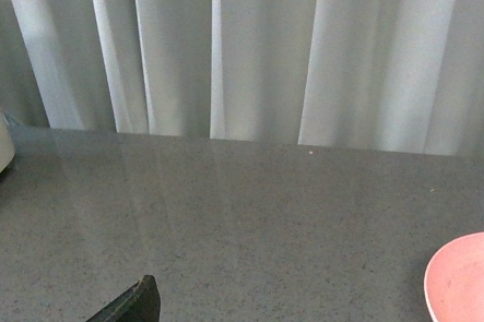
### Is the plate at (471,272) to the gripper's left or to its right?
The answer is right.

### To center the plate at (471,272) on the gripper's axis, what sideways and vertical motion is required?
It's 185mm right and 226mm down in the gripper's frame.

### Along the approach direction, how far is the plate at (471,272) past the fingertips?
Approx. 286mm.

